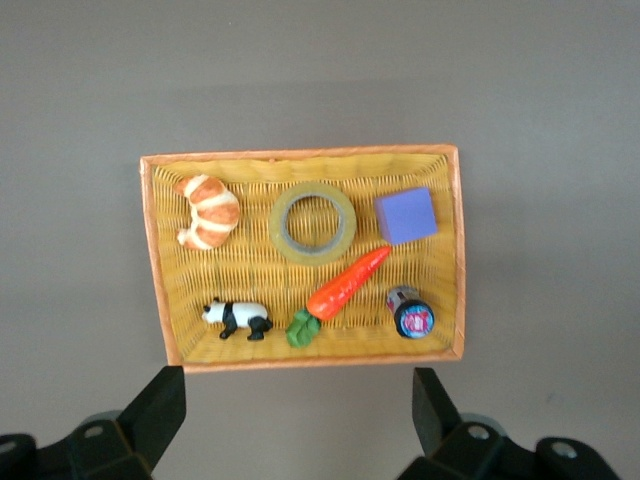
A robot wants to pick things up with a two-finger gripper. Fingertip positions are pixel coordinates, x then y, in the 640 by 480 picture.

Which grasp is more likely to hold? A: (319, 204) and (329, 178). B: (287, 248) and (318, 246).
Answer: A

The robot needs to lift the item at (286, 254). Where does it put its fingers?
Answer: [[263, 227], [295, 224]]

